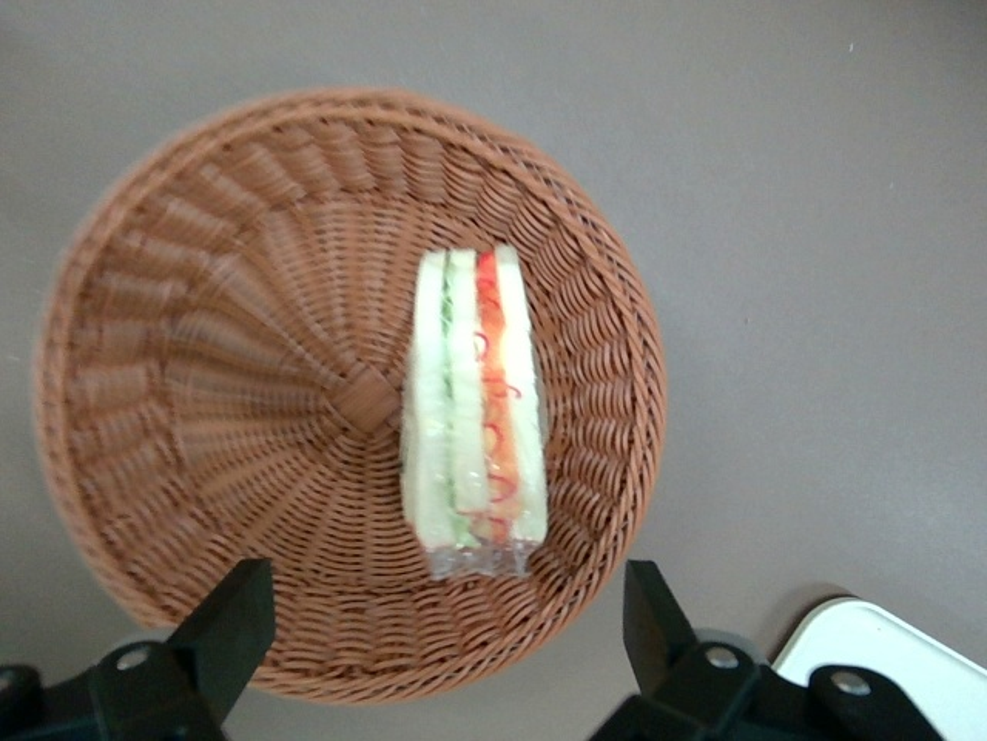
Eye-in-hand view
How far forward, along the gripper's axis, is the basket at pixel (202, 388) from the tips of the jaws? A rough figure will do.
16 cm
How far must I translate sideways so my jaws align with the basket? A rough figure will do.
14 cm to the left
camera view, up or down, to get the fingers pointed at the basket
up
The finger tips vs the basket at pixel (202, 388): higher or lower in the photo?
lower
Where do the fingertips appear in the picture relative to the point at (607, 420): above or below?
below
